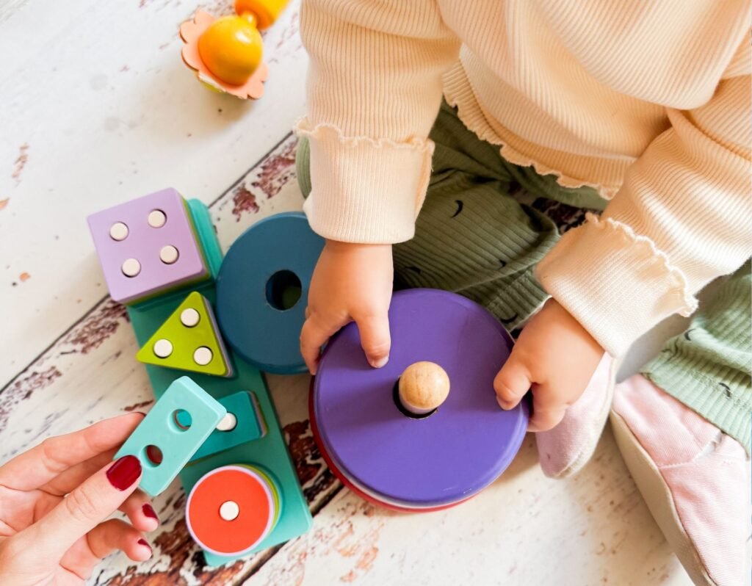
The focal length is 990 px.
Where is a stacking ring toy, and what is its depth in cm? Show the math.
Pixel: (418, 404)
Opposite edges: (366, 498), (476, 304)
Size in the image = √((476 − 366)² + (498 − 304)²) = 223 px
Physical size ≈ 12.5 cm
Distance from the camera = focal length × physical size / size in the image = 990 × 12.5 / 223 = 55.5 cm
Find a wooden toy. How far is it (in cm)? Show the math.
Pixel: (216, 385)
Opposite edges: (125, 205), (285, 538)
Size in the image = √((285 − 125)² + (538 − 205)²) = 369 px
Physical size ≈ 23.7 cm
Distance from the camera = focal length × physical size / size in the image = 990 × 23.7 / 369 = 63.6 cm
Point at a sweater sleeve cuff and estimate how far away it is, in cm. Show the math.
Pixel: (615, 283)
Opposite edges: (551, 251), (688, 314)
Size in the image = √((688 − 551)² + (314 − 251)²) = 151 px
Physical size ≈ 8.1 cm
Distance from the camera = focal length × physical size / size in the image = 990 × 8.1 / 151 = 53.1 cm
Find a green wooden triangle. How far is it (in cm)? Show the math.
Pixel: (189, 341)
Opposite edges: (144, 344), (221, 340)
Size in the image = √((221 − 144)² + (344 − 340)²) = 77 px
Physical size ≈ 4.8 cm
Distance from the camera = focal length × physical size / size in the image = 990 × 4.8 / 77 = 61.7 cm
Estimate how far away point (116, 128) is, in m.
0.68
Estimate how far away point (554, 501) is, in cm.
64.6
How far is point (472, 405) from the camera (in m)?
0.56
